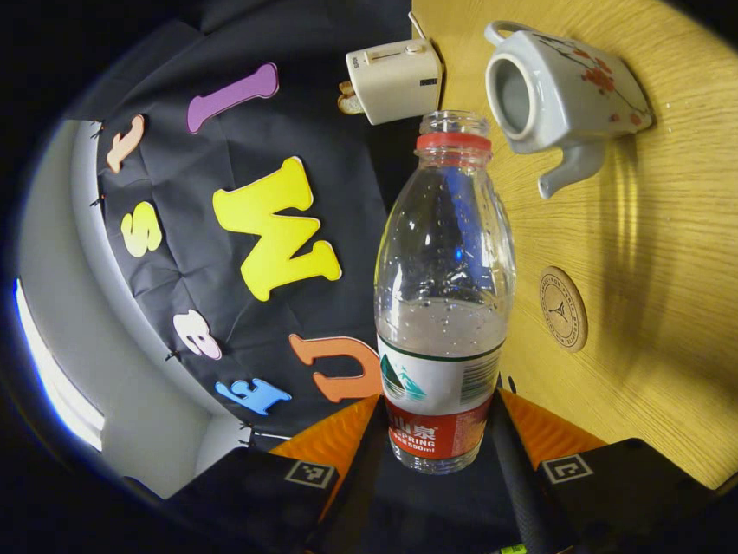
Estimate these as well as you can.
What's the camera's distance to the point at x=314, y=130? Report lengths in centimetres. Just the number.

59.1

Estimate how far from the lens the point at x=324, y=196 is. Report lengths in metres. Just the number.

0.634

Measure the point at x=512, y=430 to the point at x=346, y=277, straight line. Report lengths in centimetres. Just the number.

61.5

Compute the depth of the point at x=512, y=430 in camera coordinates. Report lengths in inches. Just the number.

3.3

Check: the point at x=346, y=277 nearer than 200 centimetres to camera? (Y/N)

Y

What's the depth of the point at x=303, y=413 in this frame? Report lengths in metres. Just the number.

0.931

